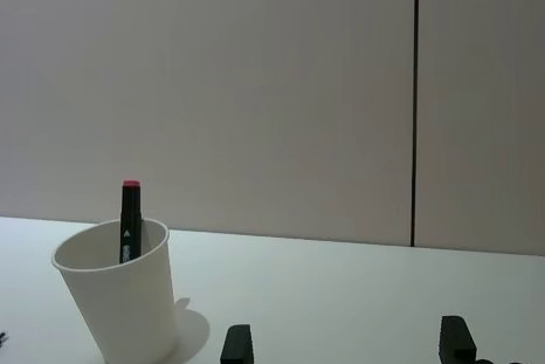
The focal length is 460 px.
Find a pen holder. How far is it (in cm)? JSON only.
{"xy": [124, 299], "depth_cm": 35.3}
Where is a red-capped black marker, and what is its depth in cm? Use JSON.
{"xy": [132, 245], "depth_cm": 39.7}
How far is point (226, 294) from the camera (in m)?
0.497
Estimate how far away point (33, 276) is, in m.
0.541
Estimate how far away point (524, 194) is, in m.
0.503
